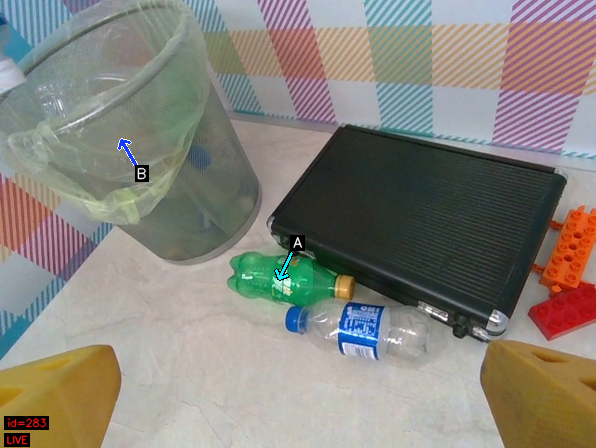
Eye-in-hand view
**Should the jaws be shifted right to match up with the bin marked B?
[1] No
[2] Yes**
1

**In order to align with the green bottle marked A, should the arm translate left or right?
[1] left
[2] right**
1

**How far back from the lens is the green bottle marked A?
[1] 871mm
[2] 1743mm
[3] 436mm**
3

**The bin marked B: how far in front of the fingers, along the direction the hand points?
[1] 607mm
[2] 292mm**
2

